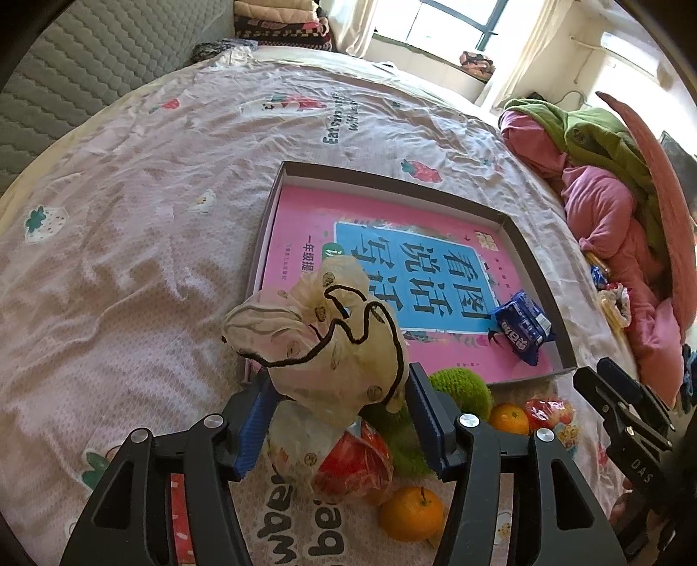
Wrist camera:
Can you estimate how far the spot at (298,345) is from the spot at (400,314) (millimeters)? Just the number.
127
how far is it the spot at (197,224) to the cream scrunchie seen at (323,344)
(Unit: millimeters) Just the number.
180
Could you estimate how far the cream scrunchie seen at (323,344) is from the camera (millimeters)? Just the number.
98
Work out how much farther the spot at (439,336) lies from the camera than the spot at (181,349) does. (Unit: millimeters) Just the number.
52
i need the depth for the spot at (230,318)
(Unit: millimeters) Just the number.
110
